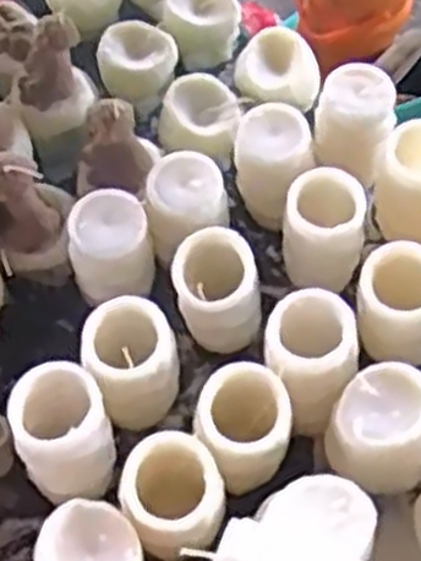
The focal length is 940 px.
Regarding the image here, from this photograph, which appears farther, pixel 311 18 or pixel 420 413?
pixel 311 18

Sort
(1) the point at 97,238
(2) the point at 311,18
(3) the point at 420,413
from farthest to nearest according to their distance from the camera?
1. (2) the point at 311,18
2. (1) the point at 97,238
3. (3) the point at 420,413

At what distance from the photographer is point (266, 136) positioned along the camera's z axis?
0.719 metres

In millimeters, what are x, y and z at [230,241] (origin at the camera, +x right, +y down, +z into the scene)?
(14, -28, 671)

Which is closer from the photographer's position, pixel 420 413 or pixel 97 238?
pixel 420 413

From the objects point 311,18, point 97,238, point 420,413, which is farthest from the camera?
point 311,18

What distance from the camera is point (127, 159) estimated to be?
0.729 meters

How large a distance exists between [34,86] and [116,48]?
0.280 ft

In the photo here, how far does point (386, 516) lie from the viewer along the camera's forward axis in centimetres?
69.0

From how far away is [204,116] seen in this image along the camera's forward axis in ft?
2.587

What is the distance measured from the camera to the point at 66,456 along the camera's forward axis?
627 mm

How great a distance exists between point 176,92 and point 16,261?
19.9cm

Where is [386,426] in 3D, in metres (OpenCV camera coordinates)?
(0.113, 0.092, 0.620)

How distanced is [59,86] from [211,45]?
0.537 feet

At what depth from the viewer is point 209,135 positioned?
0.766 meters

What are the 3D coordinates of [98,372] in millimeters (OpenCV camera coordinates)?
(-74, 60, 645)

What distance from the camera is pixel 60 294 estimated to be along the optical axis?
0.784 m

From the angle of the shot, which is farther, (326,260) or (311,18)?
(311,18)

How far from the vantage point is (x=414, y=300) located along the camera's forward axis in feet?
2.174

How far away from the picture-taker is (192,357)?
76.4 centimetres

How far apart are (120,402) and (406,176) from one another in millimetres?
274

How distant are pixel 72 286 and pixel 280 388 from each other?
0.228 metres

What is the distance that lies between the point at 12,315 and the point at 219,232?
0.211 meters
